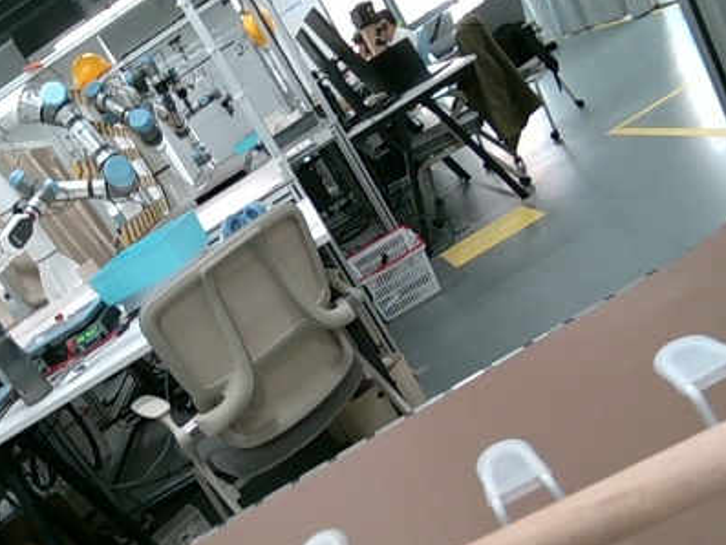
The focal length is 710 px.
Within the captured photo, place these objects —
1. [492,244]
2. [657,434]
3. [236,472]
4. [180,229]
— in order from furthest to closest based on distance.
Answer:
[492,244] → [180,229] → [236,472] → [657,434]

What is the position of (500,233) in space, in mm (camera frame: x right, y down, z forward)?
(609, -169, 3296)

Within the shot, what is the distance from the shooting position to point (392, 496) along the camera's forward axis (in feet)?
1.68

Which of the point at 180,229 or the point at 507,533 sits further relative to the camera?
the point at 180,229

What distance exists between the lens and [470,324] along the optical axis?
261.7 cm

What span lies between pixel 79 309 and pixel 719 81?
189.2cm

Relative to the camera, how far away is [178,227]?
2033mm

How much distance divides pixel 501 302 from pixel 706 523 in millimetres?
2312

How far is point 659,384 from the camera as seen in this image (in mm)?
476

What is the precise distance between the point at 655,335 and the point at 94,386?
1385mm

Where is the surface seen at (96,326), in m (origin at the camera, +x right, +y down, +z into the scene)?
(-0.758, 0.152, 1.946)

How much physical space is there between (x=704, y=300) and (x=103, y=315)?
176.4 cm

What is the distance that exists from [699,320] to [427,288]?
8.571 feet

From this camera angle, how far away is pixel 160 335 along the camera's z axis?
1.38 meters

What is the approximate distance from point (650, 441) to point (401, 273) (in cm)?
267.4

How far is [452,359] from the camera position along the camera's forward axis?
2.45 metres

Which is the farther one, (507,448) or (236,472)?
(236,472)

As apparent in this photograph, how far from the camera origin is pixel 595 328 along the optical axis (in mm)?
583

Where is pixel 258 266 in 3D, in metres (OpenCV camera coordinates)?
(-0.214, -0.012, 1.446)

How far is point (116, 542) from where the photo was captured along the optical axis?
2195mm

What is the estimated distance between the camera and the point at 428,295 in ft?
10.26

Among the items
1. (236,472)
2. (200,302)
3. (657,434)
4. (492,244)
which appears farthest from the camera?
(492,244)
